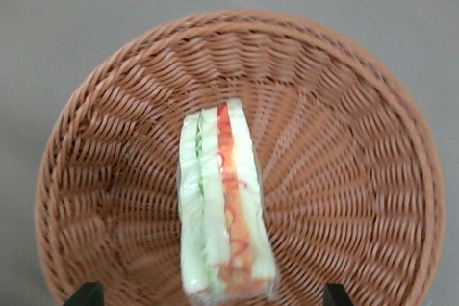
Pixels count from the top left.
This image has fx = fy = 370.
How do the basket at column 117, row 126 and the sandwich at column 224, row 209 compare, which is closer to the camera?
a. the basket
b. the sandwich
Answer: b. the sandwich
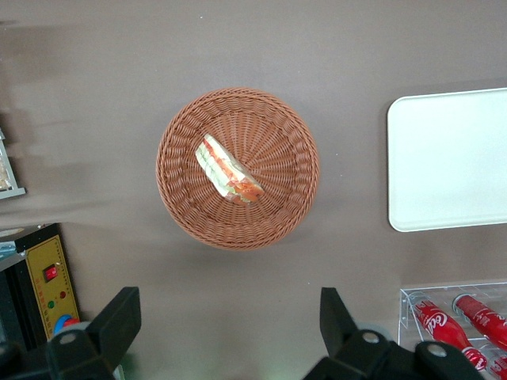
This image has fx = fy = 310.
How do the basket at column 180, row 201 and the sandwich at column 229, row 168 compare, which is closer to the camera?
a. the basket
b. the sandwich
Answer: b. the sandwich
